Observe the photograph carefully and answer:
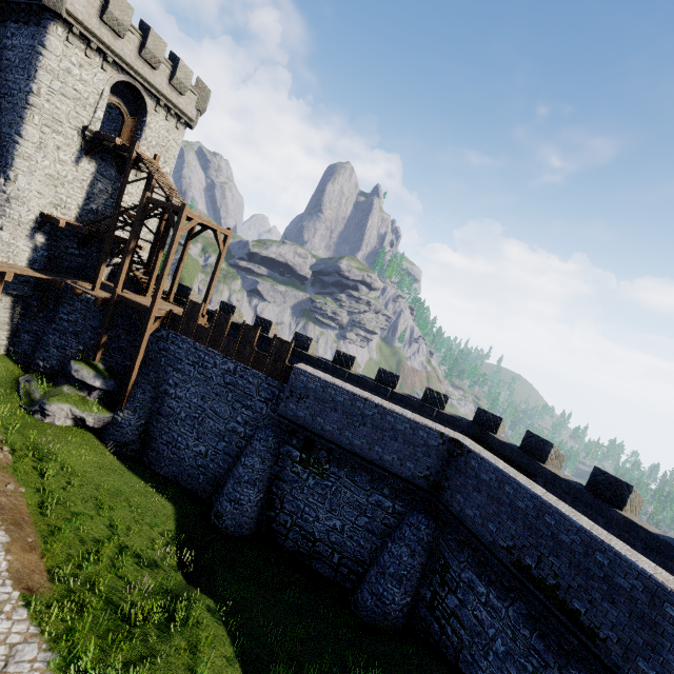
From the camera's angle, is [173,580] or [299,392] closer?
[173,580]

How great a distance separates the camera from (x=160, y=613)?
1053cm

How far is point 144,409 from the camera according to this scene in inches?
770

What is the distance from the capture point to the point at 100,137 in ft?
69.8

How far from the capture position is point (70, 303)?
2062 cm

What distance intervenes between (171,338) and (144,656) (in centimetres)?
1441

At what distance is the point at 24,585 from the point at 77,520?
3678 millimetres

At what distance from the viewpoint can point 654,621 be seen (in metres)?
8.02

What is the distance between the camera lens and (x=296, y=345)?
69.9ft

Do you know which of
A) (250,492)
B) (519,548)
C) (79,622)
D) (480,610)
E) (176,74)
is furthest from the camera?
(176,74)

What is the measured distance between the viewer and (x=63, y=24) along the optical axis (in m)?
18.7

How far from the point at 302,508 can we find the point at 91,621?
905 cm

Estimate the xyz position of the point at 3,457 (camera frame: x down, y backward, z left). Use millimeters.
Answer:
(4914, -13734, 13584)

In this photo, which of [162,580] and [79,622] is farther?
[162,580]

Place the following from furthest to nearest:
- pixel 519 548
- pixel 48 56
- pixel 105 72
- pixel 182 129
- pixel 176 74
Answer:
pixel 182 129 > pixel 176 74 > pixel 105 72 > pixel 48 56 > pixel 519 548

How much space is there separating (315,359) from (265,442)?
580 centimetres

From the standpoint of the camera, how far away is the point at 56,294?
21156 millimetres

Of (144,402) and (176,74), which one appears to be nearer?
(144,402)

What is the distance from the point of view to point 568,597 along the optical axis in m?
9.54

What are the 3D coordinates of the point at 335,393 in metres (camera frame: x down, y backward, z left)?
(2.66, -15.92, 0.07)

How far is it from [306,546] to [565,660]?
35.4 feet

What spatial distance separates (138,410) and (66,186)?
15.2 m

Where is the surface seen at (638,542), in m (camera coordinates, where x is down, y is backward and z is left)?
(7.04, -11.52, -10.31)
